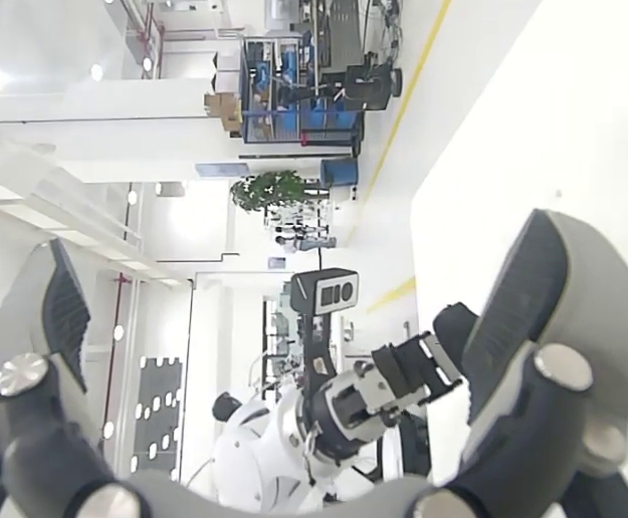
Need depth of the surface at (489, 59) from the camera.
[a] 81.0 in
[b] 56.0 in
a
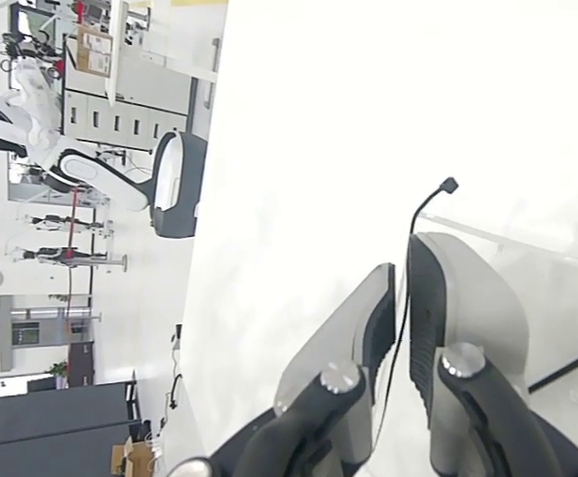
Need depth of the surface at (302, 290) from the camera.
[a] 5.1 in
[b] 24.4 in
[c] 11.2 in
c
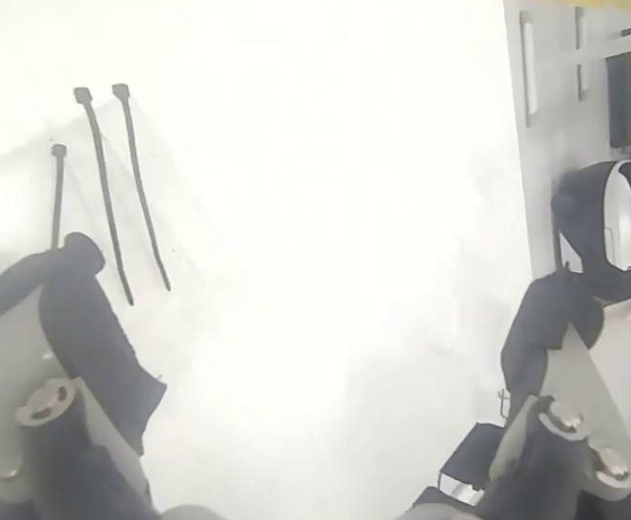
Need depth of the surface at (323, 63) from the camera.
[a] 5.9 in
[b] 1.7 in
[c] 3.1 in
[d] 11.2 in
d
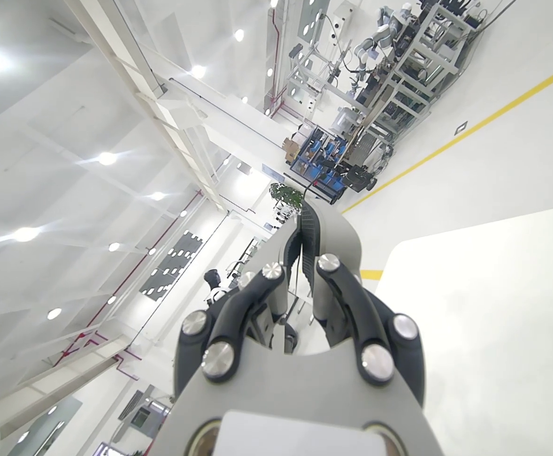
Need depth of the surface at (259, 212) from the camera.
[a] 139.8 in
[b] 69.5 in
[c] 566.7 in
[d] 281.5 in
d
